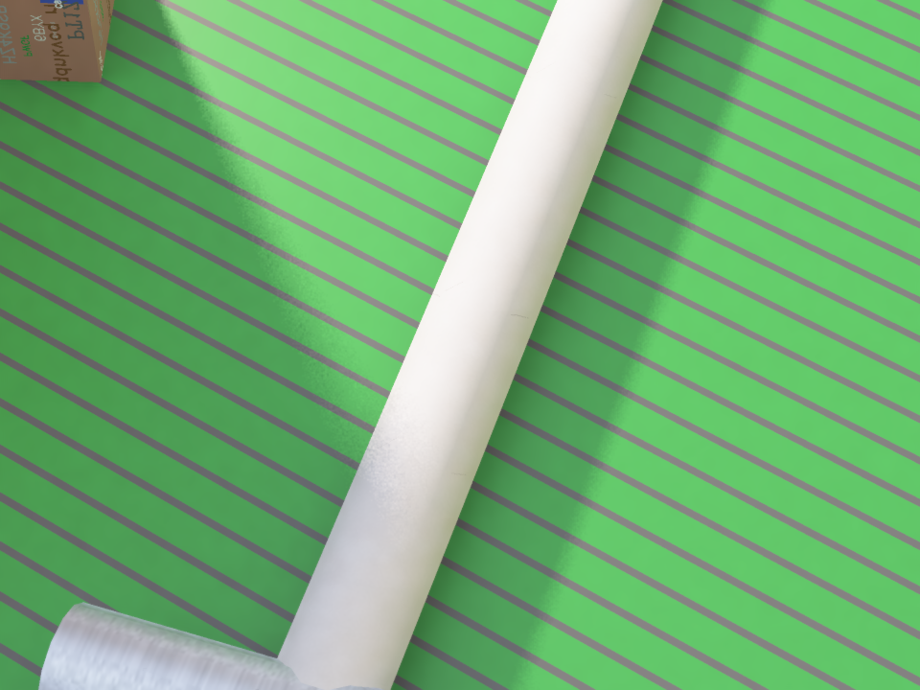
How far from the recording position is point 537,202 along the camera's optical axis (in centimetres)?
63.7

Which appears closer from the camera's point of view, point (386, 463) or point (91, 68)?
point (386, 463)

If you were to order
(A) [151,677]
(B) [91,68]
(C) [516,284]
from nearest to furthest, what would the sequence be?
(A) [151,677]
(C) [516,284]
(B) [91,68]

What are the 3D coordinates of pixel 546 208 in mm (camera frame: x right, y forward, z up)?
(20, 637, 32)

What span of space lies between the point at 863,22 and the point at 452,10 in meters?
0.106

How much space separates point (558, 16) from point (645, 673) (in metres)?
0.174

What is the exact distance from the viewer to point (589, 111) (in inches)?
25.80

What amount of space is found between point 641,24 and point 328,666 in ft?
0.651

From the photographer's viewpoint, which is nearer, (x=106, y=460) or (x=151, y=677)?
(x=151, y=677)

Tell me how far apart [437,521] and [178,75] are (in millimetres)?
163

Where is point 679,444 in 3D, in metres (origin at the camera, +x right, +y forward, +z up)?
(0.050, 0.626, -0.023)

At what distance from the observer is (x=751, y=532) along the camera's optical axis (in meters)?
0.611

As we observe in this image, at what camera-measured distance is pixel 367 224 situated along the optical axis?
0.664 meters

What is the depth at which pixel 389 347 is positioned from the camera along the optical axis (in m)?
0.643

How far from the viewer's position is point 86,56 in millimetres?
684

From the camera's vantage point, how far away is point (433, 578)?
1.932 ft

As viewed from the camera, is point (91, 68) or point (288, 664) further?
point (91, 68)

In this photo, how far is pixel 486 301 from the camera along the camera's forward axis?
61.8 cm

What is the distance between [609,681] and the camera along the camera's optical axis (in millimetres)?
589

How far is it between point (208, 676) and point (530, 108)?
0.558 ft

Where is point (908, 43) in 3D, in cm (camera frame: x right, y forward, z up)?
(11.4, 69.9, 7.7)

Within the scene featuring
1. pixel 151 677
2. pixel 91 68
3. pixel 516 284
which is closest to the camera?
pixel 151 677

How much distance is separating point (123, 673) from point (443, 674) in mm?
72
